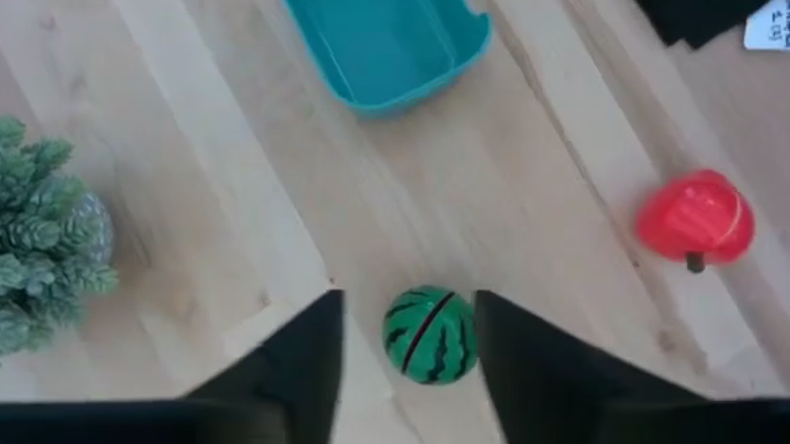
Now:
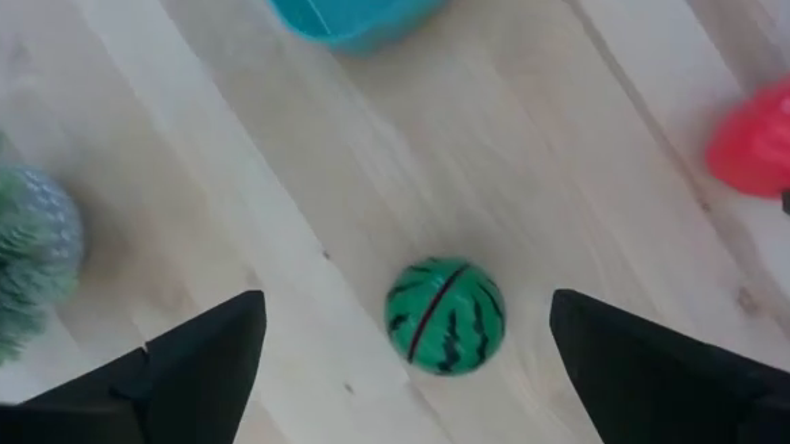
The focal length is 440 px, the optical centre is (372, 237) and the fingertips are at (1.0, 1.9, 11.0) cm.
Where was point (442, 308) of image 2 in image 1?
[434, 325]
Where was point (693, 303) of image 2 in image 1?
[626, 341]
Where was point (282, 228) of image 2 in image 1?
[295, 254]
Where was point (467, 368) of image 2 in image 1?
[450, 377]
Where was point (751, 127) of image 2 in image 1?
[665, 206]
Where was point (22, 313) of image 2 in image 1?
[68, 303]
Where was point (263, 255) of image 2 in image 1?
[275, 276]
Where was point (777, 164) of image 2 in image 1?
[683, 233]
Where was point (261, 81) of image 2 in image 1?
[294, 134]
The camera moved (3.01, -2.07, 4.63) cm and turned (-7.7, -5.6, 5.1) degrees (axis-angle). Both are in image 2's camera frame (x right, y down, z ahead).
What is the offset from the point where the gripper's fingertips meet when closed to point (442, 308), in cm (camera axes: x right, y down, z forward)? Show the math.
In image 1: (434, 325)
Lens distortion: small
With the camera's turn undone = (434, 325) rotated by (7.7, 5.6, -5.1) degrees = (482, 258)
Shift in y = 258 - 308 = -50 px
Pixels from centre = 258 - 237 = 21 px
Depth = (focal length × move down - pixels from centre × move ahead) / shift = (440 × (-2.07) - 21 × 4.63) / (-50) = (-910.8 - 97.23) / (-50) = -1008.03 / (-50) = 20.2 cm
Right of the camera = (x - centre x) × depth / focal length = (442 - 372) × 20.2 / 440 = 3.2 cm
Down from the camera = (y - centre y) × depth / focal length = (308 - 237) × 20.2 / 440 = 3.3 cm
From the fingertips = (right, down, depth) - fingertips = (3.2, 3.3, 20.2) - (1.0, 1.9, 11.0) = (2.2, 1.4, 9.2) cm
Would closing now pinch that exact spot? no
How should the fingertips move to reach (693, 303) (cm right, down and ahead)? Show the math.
In image 1: (626, 341)
Lens distortion: small
With the camera's turn undone = (626, 341) rotated by (7.7, 5.6, -5.1) degrees = (687, 259)
Shift in y = 259 - 303 = -44 px
Pixels from centre = 259 - 237 = 22 px
Depth = (focal length × move down - pixels from centre × move ahead) / shift = (440 × (-2.07) - 22 × 4.63) / (-44) = (-910.8 - 101.86) / (-44) = -1012.66 / (-44) = 23.0 cm
Right of the camera ≈ 17.0 cm
Down from the camera ≈ 3.5 cm
From the fingertips = (right, down, depth) - fingertips = (17.0, 3.5, 23.0) - (1.0, 1.9, 11.0) = (16.0, 1.6, 12.0) cm
Would closing now pinch that exact spot? no
